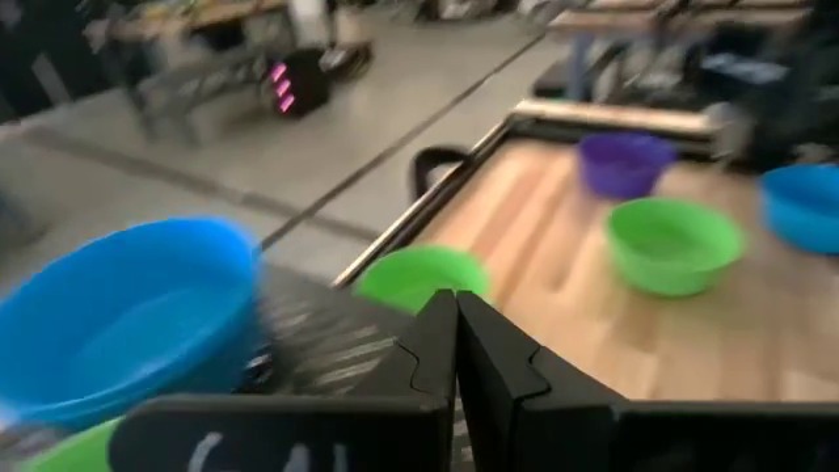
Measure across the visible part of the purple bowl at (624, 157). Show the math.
Real span ≈ 10.6 cm
Opposite edges: (581, 165), (667, 165)
Span in pixels = 667 − 581 = 86 px
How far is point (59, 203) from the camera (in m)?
2.78
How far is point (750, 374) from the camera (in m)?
0.34
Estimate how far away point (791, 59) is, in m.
0.32
